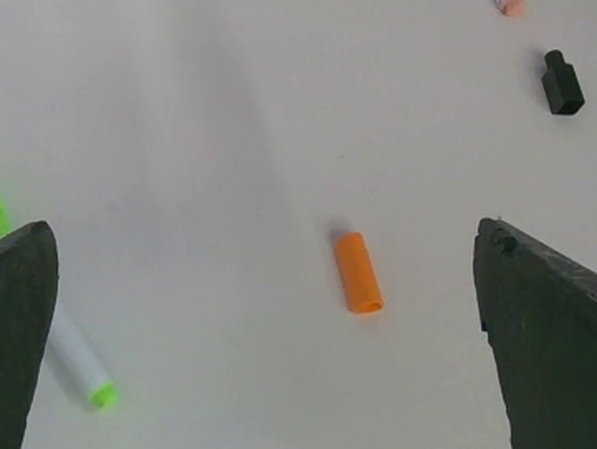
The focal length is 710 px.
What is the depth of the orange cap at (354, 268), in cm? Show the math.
True size ≈ 3.1 cm
Opposite edges: (344, 236), (368, 312)
Size in the image = sqrt((368 - 344)^2 + (312 - 236)^2) = 80 px
Distance from the camera = focal length * true size / size in the image = 710 * 3.1 / 80 = 27.5 cm
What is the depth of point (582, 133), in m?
0.340
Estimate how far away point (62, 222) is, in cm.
27.3
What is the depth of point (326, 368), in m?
0.259
